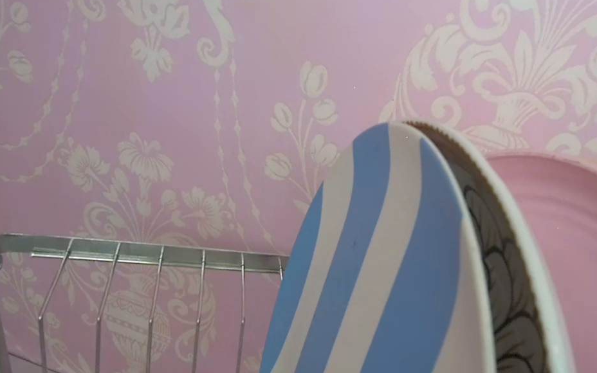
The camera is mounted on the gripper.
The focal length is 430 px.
1. From this vantage point, how far off is point 18,324 (cm)? Tell me briefly.
Close to 56.7 centimetres.
2. How far is point 237,205 to point 18,324 (cm)? Tell me briefly.
Roughly 35.6 centimetres.
3. Checking: how far is point 59,218 from point 180,364 (cm)? Tell me briefly.
Straight line: 19.3 centimetres.
4. What distance is point 202,342 from the camera at (cm)? Tell me briefly.
Roughly 48.3 centimetres.
5. What's the depth to point 431,18 (cm)? Tell me briefly.
Estimated at 29.7 centimetres.
6. Find the distance between point 59,218 and the camera. (Unit: cm) Tell me briefly.
47.7 centimetres.
